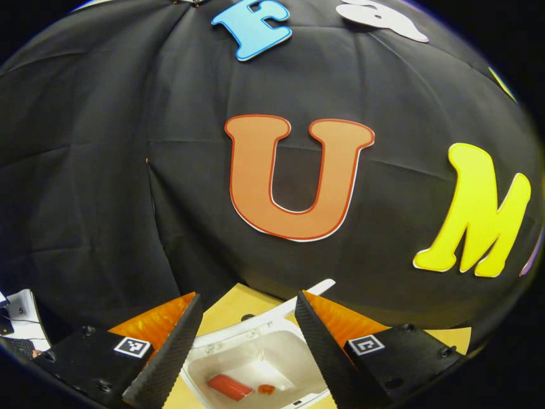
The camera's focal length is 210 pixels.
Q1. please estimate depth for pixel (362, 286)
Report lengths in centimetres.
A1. Somewhere near 39 centimetres.

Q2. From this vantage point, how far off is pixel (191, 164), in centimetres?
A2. I'd estimate 47 centimetres.

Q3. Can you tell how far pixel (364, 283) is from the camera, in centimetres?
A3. Depth: 39 centimetres.

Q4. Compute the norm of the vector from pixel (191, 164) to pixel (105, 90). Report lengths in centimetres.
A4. It comes to 39 centimetres.

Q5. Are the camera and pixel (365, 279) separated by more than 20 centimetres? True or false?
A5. True.

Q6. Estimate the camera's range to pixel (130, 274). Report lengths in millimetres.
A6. Its depth is about 526 millimetres.

